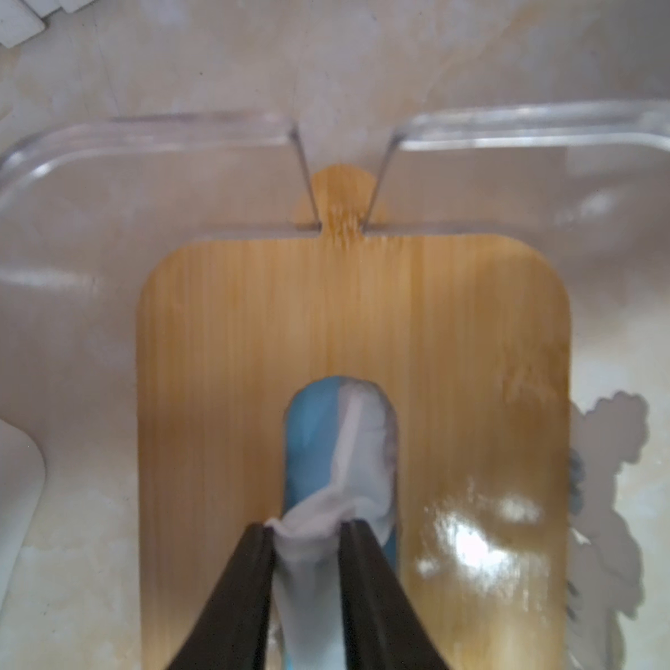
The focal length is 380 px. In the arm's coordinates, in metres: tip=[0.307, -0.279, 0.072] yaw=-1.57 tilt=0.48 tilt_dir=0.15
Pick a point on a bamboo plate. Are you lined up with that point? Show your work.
Bamboo plate: pixel (224, 348)
Spot straight below the gripper: (302, 544)
Error right in the picture ≈ -0.021 m
Error up in the picture ≈ 0.047 m
Picture right, in the arm's axes = (cos(yaw), sin(yaw)) = (cos(-1.57), sin(-1.57)) = (0.001, -1.000)
Picture up, in the arm's axes = (-sin(yaw), cos(yaw)) = (1.000, 0.001)
Move = error right * picture right + error up * picture up = -0.021 * (0.001, -1.000) + 0.047 * (1.000, 0.001) = (0.047, 0.021) m
Goal = tip + move = (0.307, -0.279) + (0.047, 0.021) = (0.354, -0.258) m
Distance to move = sqrt(0.047^2 + 0.021^2) = 0.051 m
Lined up (within 0.02 m)? 0.051 >= 0.02, so no
